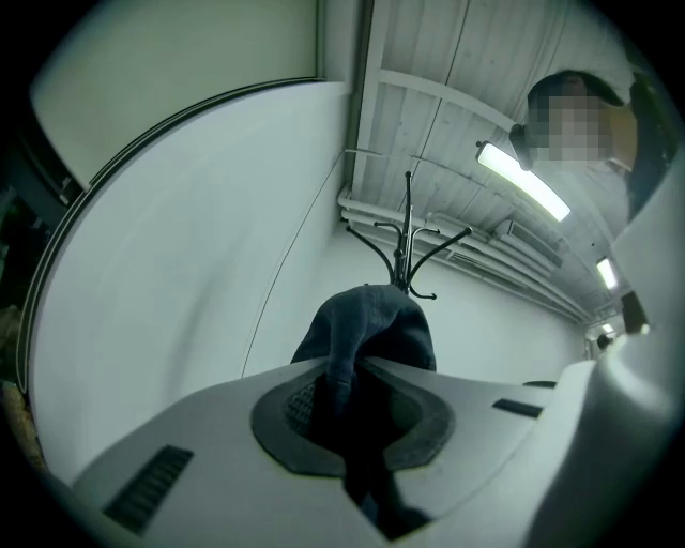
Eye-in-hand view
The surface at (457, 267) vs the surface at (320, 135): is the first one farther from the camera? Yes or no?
Yes
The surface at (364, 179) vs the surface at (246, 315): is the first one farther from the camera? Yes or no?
Yes
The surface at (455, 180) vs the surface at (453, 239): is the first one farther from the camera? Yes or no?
Yes
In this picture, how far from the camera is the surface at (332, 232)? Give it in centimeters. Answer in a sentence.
It's 200 cm away.
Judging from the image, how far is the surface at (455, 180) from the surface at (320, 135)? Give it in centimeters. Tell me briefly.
Estimated: 143 cm.
